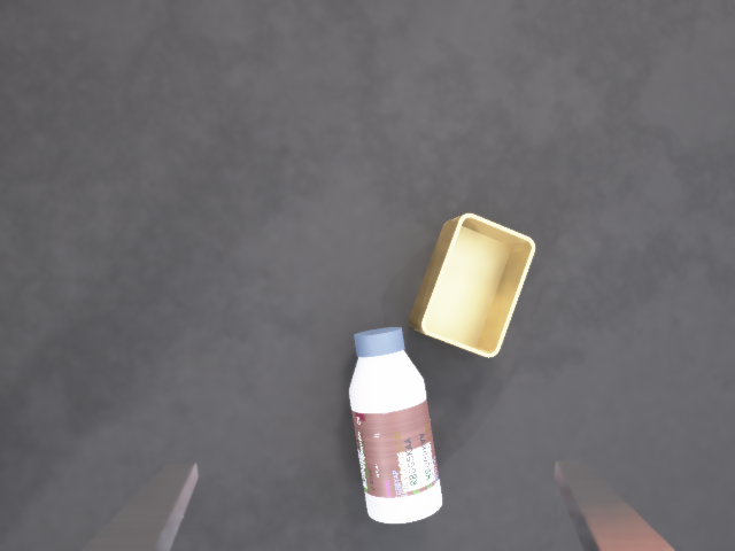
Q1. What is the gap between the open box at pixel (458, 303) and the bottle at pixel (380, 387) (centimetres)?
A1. roughly 1.0 cm

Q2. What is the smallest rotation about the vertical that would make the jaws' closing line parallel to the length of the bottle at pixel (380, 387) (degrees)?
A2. roughly 81 degrees

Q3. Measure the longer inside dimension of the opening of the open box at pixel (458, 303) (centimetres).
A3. roughly 7.5 cm

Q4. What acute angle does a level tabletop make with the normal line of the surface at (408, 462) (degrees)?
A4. roughly 84 degrees

